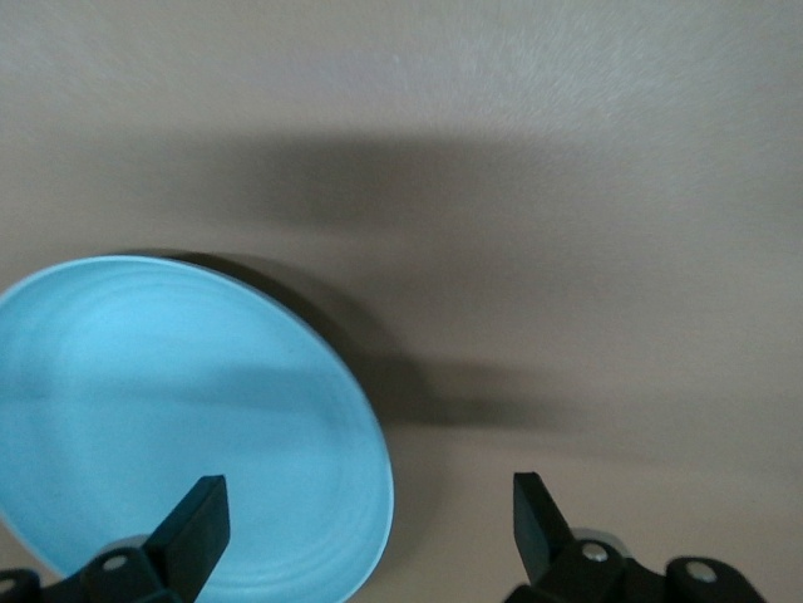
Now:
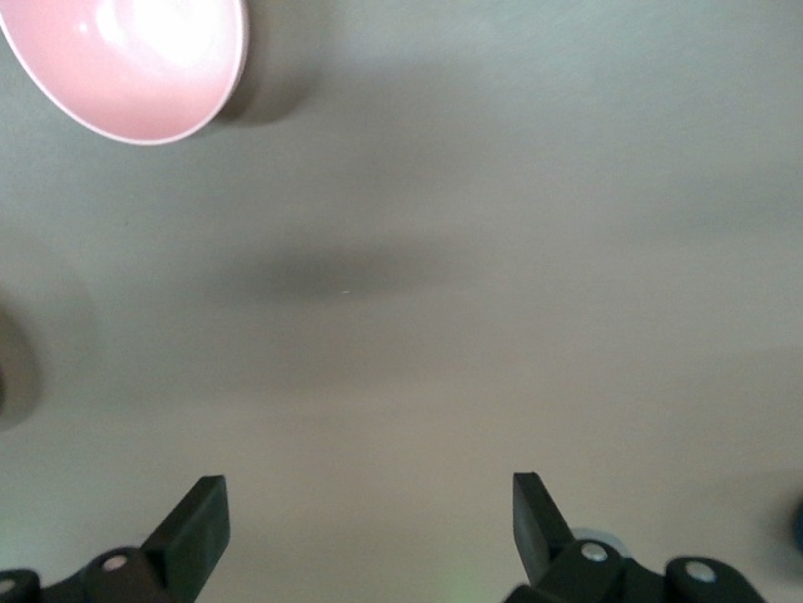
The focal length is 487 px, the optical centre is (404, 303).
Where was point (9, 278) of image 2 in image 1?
out of view
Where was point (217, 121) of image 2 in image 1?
out of view
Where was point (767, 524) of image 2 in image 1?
out of view
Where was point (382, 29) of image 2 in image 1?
out of view
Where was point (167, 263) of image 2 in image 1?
out of view
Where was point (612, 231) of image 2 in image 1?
[298, 157]
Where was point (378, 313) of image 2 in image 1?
out of view
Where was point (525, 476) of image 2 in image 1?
on the gripper
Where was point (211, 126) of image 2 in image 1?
out of view
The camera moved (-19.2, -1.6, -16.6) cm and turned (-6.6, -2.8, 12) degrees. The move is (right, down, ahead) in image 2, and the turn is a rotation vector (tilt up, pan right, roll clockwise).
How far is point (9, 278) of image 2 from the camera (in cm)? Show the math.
Match in image 1: out of view, so can't triangulate
Depth ≈ 40.2 cm
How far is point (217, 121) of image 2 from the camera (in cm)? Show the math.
Match in image 1: out of view, so can't triangulate
Depth ≈ 33.1 cm
